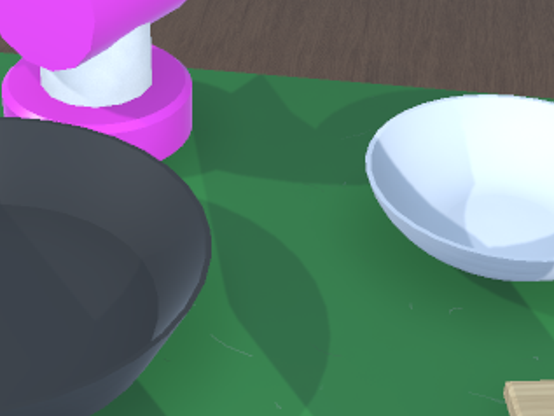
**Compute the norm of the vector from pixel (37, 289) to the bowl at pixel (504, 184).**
0.278 m

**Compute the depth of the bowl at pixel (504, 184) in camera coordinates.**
Close to 0.775 m.

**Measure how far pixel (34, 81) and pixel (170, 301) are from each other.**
Somewhere around 0.203 m.

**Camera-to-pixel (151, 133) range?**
Estimated at 0.769 m.

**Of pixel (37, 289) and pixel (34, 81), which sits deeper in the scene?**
That's pixel (34, 81).

